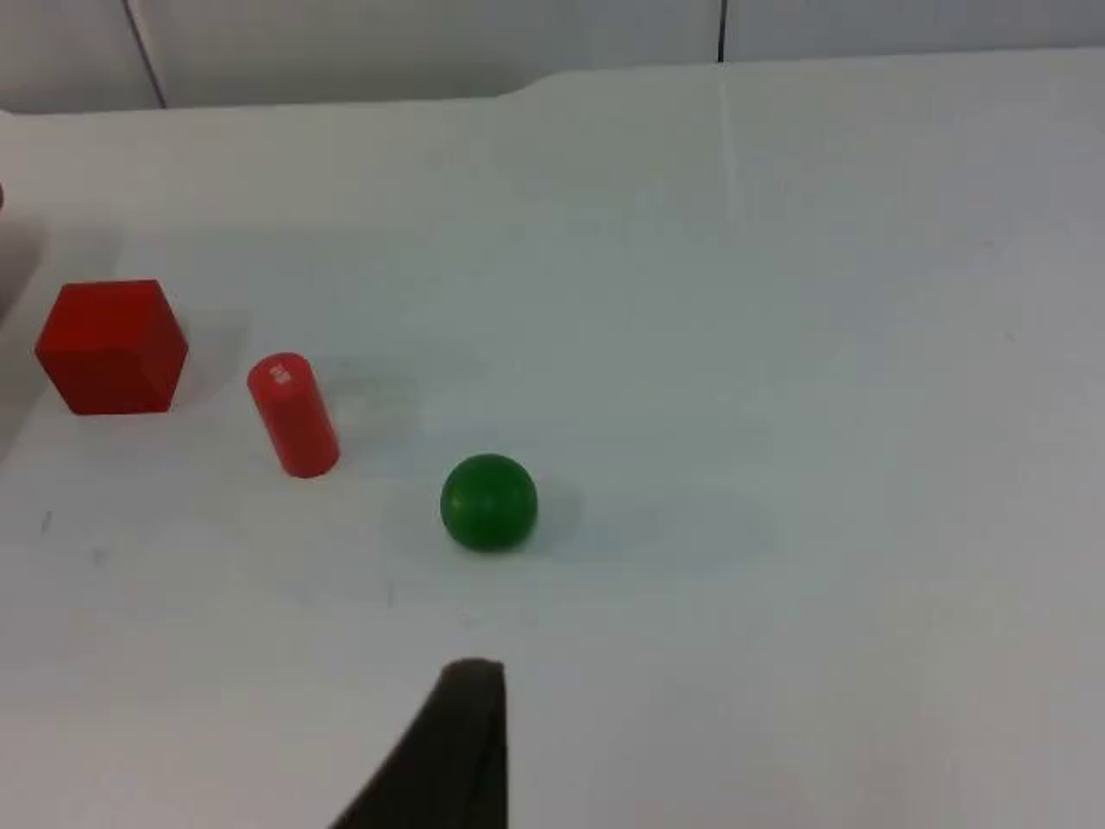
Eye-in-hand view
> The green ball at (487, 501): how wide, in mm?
Looks like 43 mm.
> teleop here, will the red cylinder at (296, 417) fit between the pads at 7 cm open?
yep
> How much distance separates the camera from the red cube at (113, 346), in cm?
Maybe 51.0 cm.
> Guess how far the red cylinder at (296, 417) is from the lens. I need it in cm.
It's roughly 48.0 cm from the lens.
